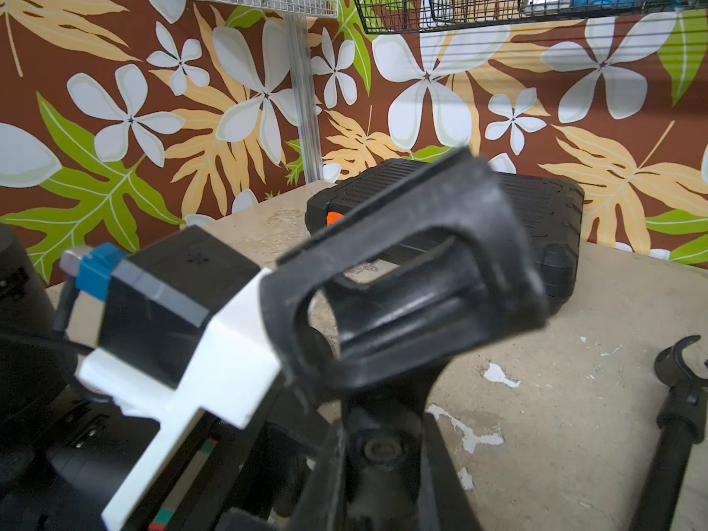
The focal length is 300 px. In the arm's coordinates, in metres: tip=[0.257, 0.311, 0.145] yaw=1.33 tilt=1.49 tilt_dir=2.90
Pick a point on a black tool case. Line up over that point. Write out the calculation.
Black tool case: at (546, 200)
Going straight down, the gripper lands at: (377, 435)
Offset right in the image ≈ 0.235 m
Offset up in the image ≈ 0.346 m
Image right, in the arm's axes = (cos(yaw), sin(yaw)) = (cos(1.33), sin(1.33)) = (0.238, 0.971)
Image up, in the arm's axes = (-sin(yaw), cos(yaw)) = (-0.971, 0.238)
Move = offset right * image right + offset up * image up = 0.235 * (0.238, 0.971) + 0.346 * (-0.971, 0.238) = (-0.280, 0.311) m
New position = tip + move = (0.257, 0.311) + (-0.280, 0.311) = (-0.023, 0.622) m
Length of the move = sqrt((-0.280)^2 + 0.311^2) = 0.418 m
Lined up to begin with (within 0.02 m)? 0.418 >= 0.02, so no
